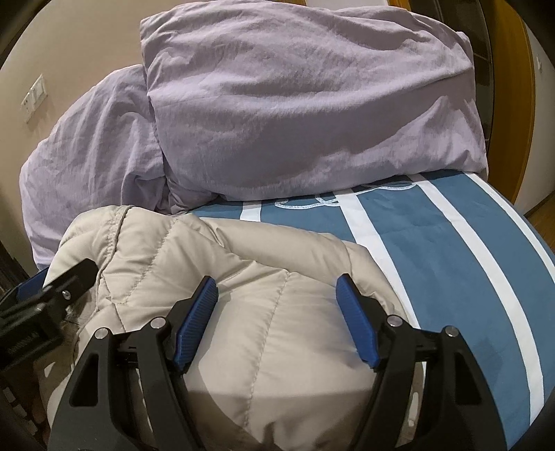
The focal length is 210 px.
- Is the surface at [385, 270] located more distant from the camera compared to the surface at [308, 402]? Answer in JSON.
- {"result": true}
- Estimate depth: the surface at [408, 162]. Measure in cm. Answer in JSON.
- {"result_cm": 25.2}
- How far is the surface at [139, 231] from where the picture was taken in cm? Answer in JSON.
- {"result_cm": 11.5}
